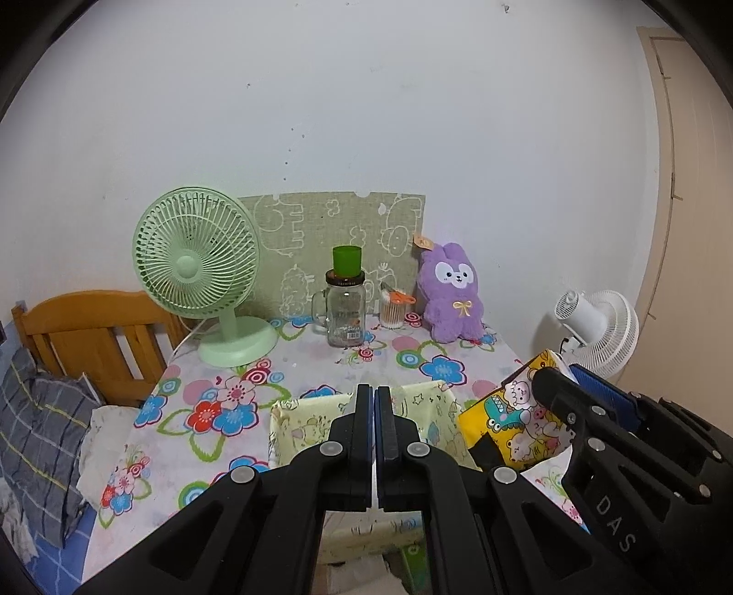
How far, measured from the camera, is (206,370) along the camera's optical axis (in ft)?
1.47

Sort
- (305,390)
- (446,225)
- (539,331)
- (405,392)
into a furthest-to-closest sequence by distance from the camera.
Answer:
(539,331) → (446,225) → (305,390) → (405,392)

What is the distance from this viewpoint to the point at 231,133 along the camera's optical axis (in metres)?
0.43

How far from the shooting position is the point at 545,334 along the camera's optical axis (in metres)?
0.82

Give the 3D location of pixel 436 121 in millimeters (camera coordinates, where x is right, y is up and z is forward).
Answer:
(145, 427, 484)

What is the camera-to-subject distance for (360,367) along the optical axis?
1.597ft

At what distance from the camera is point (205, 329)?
564 mm

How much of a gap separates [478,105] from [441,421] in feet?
2.14

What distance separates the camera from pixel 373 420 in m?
0.10

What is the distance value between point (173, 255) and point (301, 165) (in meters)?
0.31

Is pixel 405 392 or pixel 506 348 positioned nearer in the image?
pixel 405 392

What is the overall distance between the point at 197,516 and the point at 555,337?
1055mm

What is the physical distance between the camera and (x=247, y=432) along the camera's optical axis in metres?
0.34

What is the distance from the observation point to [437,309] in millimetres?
557

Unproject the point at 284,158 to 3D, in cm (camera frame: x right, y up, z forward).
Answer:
(-16.9, 32.4, 48.1)

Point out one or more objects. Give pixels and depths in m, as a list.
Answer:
- green fan [197, 275]: 0.342 m
- cloth bin [426, 408]: 0.316 m
- counter [321, 366]: 0.485 m
- purple plush [451, 293]: 0.549 m
- jar [345, 311]: 0.500 m

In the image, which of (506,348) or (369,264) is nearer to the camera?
(506,348)

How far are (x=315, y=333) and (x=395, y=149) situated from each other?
42.3 cm
